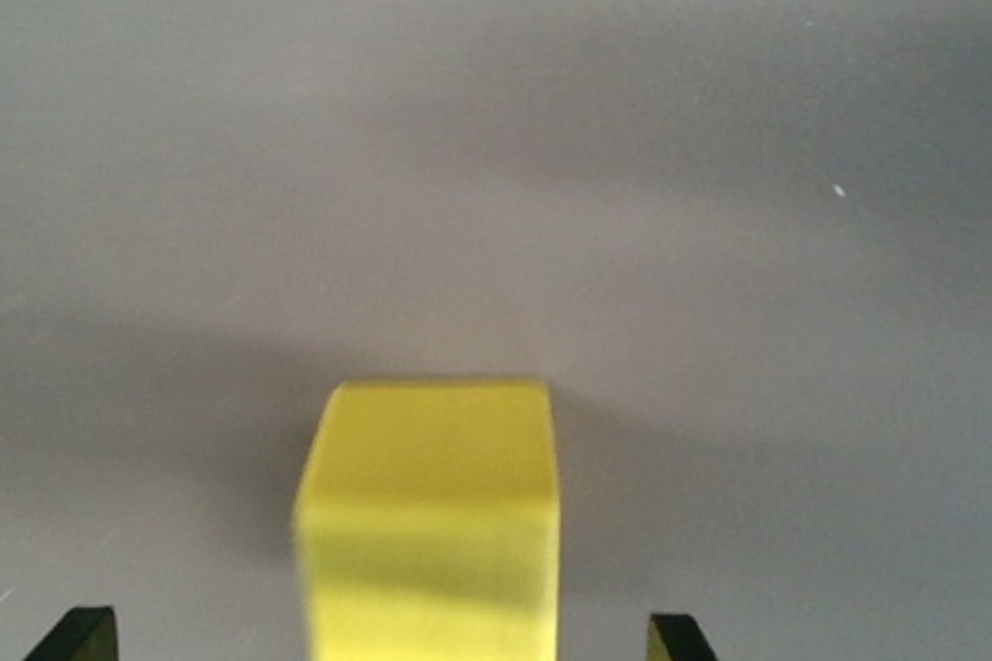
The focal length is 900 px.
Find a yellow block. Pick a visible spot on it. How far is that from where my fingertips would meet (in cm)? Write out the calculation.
Where the fingertips would meet: pixel (391, 636), depth ≈ 16.4 cm
Yellow block: pixel (427, 543), depth ≈ 16.7 cm
Ahead = object depth - fingertip depth = 16.7 - 16.4 = 0.3 cm
Right of the fingertips ≈ 0.6 cm
Down from the fingertips ≈ -1.6 cm
Total distance = sqrt(ahead^2 + right^2 + down^2) = sqrt(0.3^2 + 0.6^2 + (-1.6)^2) = 1.7 cm
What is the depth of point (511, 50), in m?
0.18
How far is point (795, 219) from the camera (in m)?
0.20
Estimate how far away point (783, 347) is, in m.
0.21
